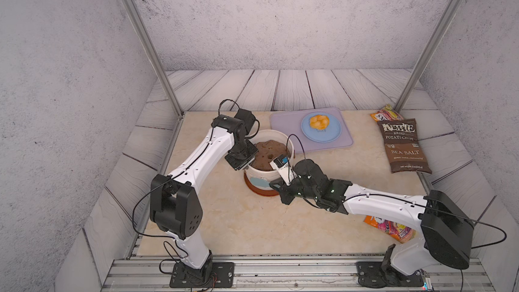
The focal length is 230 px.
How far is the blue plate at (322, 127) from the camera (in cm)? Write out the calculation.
Edge pixels: (301, 127), (342, 127)
True size ≈ 19.9 cm
Size in pixels = 342 - 301 = 41 px
Depth = focal length · true size / size in pixels = 230 · 19.9 / 41 = 111.6 cm
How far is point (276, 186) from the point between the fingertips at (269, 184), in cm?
2.5
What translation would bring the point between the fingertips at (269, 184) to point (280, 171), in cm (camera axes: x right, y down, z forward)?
3.6, -6.1, -8.2
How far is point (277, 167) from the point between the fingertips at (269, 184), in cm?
11.3
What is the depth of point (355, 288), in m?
0.725
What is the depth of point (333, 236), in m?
0.831
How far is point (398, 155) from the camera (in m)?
1.020
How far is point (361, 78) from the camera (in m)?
1.114
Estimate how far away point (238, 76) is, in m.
1.106
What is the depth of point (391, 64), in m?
1.058
